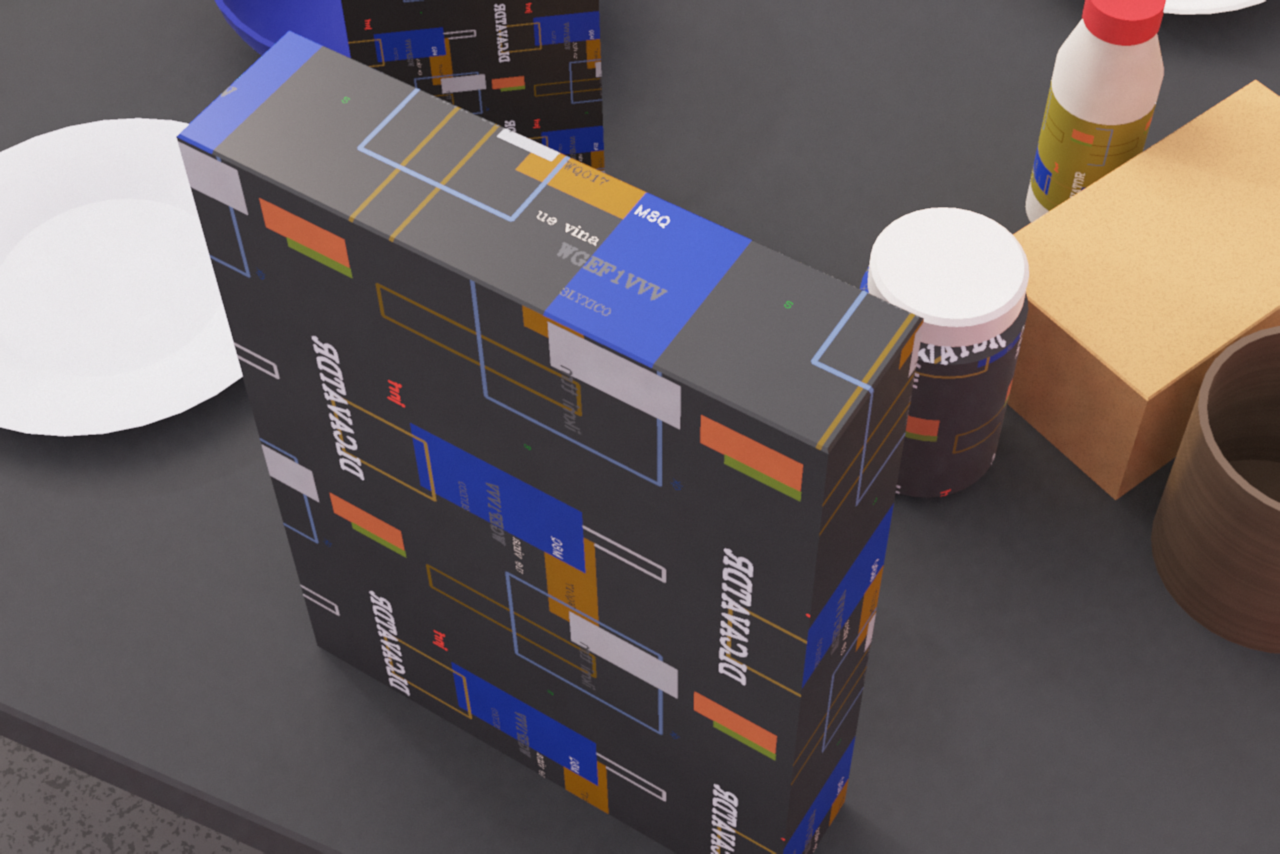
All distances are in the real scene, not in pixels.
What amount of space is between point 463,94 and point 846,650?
0.286 metres

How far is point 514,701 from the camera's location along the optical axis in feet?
2.181

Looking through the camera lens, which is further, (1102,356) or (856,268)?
(856,268)

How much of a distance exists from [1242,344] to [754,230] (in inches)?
9.02

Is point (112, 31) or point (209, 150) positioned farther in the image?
point (112, 31)

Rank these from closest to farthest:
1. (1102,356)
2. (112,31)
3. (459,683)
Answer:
(459,683)
(1102,356)
(112,31)

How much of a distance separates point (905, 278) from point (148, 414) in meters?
0.304

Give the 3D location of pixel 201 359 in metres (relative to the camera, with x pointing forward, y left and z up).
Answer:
(0.801, 0.178, 0.027)

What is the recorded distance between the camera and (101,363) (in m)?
0.809

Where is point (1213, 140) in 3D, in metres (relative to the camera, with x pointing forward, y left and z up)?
(0.793, -0.231, 0.115)

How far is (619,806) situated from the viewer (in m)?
0.679

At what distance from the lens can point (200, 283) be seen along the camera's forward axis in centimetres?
83.4

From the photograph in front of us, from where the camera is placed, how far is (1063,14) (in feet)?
3.066

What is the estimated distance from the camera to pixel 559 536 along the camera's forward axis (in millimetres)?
561

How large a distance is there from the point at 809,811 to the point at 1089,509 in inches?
7.76

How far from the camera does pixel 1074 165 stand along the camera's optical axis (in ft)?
2.661

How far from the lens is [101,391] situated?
0.793 meters
